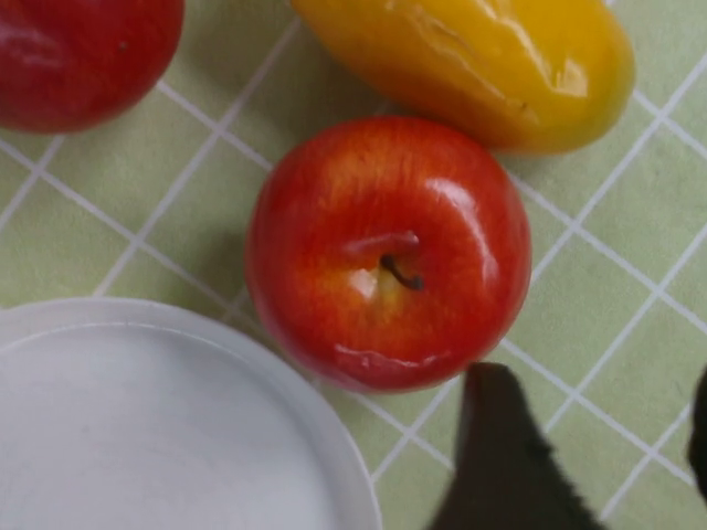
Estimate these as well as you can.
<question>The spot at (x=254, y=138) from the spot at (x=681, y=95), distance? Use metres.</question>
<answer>~0.143 metres.</answer>
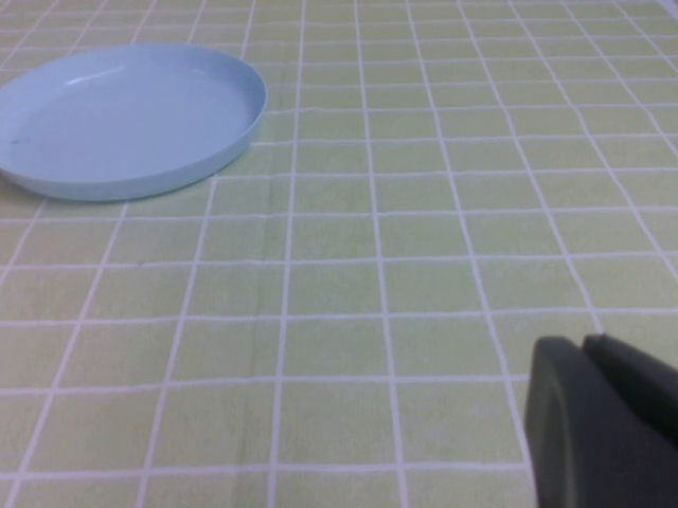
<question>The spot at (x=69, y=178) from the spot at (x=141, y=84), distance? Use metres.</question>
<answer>~0.128 metres.</answer>
